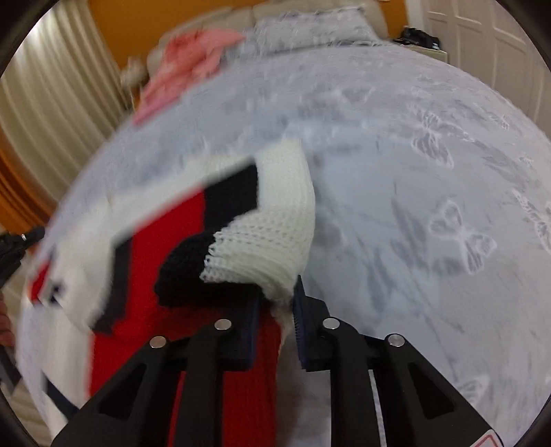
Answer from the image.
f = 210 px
**Question:** the depth at the sweater at (261,233) in cm? Just the number.
**Answer:** 12.0

**Question:** What's the range from the camera to the bed at (413,137) in cm? Just the number.
**Answer:** 20.5

**Question:** 20 centimeters — is pixel (225,113) closer than that to the camera? True or false?
**Answer:** false

**Question:** Going by depth from the camera, is pixel (385,100) the nearer one relative to pixel (432,249)? True or false?
**Answer:** false

**Question:** Between the sweater at (261,233) and the bed at (413,137), what's the distance in cm? Just the number.
**Answer:** 22.9

